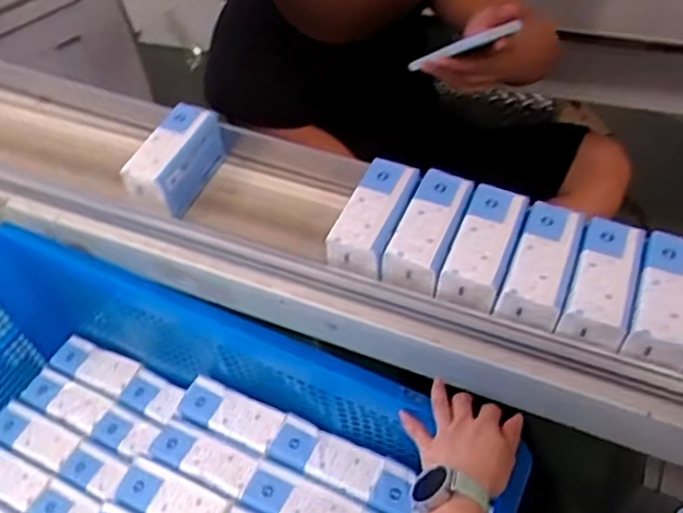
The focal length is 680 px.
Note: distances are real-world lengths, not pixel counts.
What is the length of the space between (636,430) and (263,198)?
21.71 inches

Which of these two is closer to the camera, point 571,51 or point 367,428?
point 367,428

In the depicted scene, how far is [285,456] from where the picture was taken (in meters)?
0.851

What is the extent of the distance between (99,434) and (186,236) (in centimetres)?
36.5

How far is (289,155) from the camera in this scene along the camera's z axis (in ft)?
3.055

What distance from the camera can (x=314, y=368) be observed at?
775 millimetres

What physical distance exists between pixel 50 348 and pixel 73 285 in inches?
9.31

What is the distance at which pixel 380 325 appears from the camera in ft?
2.670

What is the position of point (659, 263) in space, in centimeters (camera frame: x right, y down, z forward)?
(34.6, 0.7, 73.8)

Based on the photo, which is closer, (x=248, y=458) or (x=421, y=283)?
(x=421, y=283)

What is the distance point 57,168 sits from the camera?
100.7cm

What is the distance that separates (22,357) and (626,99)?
1.221m

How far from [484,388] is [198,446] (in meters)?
0.372

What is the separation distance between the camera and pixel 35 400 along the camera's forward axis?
1050mm

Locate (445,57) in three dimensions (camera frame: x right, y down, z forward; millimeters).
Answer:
(123, -236, 808)

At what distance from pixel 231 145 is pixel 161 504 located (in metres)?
0.479

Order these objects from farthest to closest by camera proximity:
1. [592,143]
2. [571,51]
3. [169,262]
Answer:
[571,51]
[592,143]
[169,262]

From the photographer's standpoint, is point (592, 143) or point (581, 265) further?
point (592, 143)

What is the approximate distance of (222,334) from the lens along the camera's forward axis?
0.837 m

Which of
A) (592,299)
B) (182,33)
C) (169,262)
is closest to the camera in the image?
(592,299)

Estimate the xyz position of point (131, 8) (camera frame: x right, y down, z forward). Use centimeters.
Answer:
(-50.8, -59.8, 163.8)

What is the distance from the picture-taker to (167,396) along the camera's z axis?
1020mm

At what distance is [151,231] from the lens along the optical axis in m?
0.877
